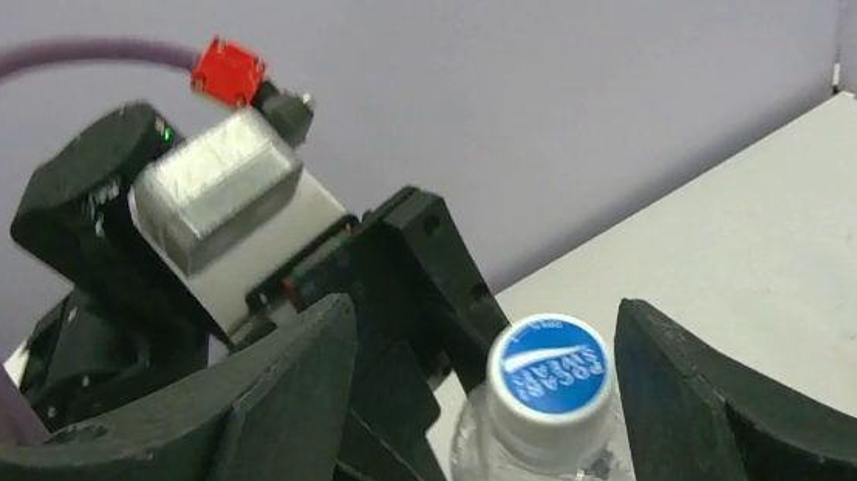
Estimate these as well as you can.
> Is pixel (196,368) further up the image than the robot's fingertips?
No.
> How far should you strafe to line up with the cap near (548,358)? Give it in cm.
Right 1.5 centimeters.
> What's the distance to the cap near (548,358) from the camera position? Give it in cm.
15.8 centimeters.
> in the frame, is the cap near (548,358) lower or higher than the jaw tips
Lower.
